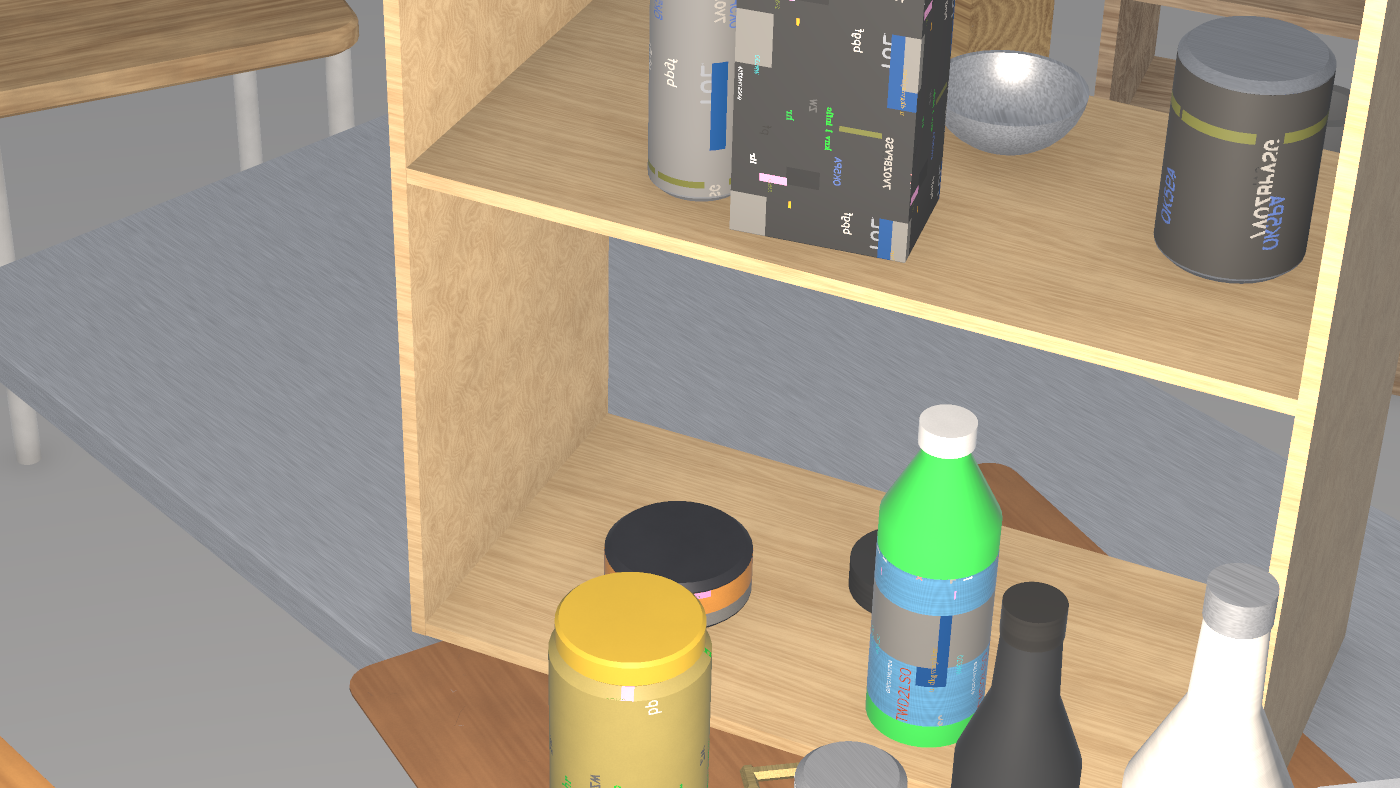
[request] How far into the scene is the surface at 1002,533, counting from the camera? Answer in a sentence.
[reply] Seen from the camera, the surface at 1002,533 lies at a depth of 170 cm.
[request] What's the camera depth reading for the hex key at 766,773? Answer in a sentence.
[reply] Along the camera's viewing axis, the hex key at 766,773 is 153 cm out.
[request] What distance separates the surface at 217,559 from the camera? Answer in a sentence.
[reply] Along the camera's viewing axis, the surface at 217,559 is 302 cm out.
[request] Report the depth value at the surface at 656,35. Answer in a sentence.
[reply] The surface at 656,35 sits 139 cm from the camera.
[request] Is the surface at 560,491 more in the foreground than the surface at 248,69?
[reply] yes
